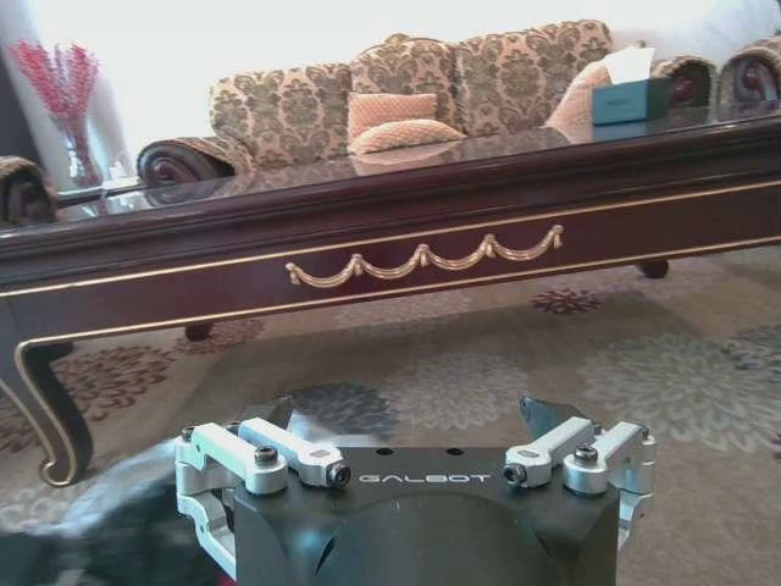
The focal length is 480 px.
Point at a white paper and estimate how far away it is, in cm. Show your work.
Location: (630, 64)
Opposite edges: (606, 67), (652, 61)
Size in pixels = sqrt((652 - 606)^2 + (67 - 61)^2) = 46 px
True size: about 9.7 cm
Distance = focal length * true size / size in pixels = 480 * 9.7 / 46 = 101.2 cm
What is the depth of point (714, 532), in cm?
64.5
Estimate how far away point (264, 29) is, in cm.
261.5
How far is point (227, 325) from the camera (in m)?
1.736
